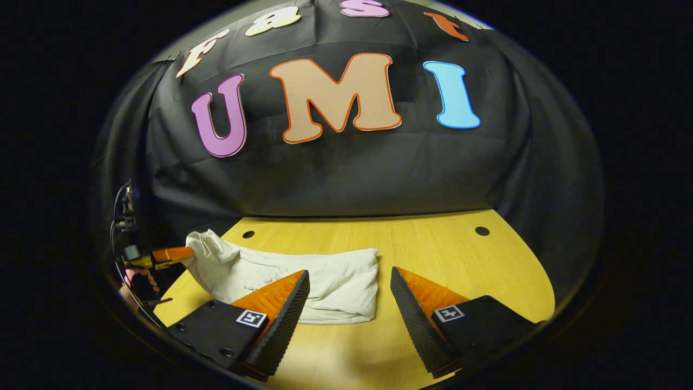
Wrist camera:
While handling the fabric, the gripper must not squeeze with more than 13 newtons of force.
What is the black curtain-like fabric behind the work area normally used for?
It is normally used to cover or screen off what is behind it.
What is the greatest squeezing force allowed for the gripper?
The gripper may squeeze with at most 13 newtons.
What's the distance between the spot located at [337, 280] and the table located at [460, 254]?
Close to 36.4 centimetres.
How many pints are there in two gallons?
There are 16 pints in two gallons.
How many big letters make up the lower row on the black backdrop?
Three
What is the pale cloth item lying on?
The pale cloth item is lying on the yellowish wooden table.
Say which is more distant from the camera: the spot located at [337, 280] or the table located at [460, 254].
The table is deeper.
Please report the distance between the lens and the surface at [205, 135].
Somewhere near 44.4 centimetres.
